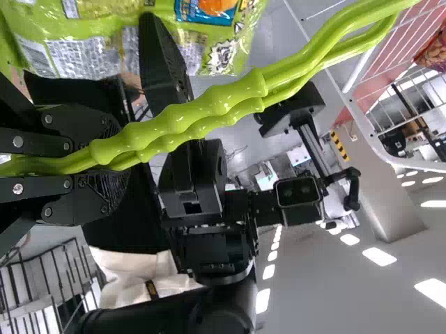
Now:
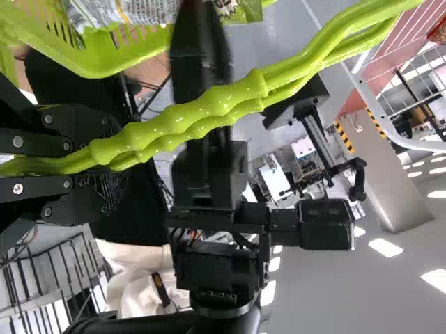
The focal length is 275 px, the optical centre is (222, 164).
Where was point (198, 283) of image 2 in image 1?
moved
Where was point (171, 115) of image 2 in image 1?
moved
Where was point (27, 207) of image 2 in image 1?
on the gripper
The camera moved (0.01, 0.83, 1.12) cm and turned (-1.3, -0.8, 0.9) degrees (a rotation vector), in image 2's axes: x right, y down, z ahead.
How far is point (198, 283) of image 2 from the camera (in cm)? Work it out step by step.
Same point in image 1: it moved, so can't triangulate
Depth ≈ 25.9 cm
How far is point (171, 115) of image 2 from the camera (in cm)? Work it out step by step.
Same point in image 1: it moved, so can't triangulate
Depth ≈ 13.5 cm
